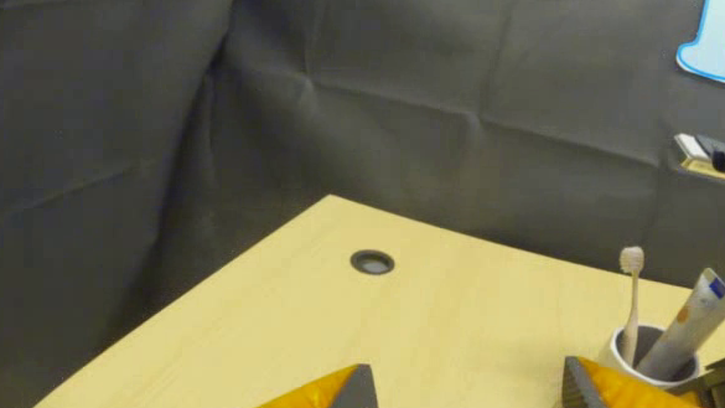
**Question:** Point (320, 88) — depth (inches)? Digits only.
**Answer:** 31.7

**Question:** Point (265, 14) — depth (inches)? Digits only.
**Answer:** 32.5

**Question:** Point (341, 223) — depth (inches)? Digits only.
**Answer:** 27.1

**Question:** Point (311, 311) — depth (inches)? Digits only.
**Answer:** 18.2

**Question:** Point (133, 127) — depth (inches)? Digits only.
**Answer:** 29.6

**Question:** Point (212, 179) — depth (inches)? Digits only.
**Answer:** 39.1

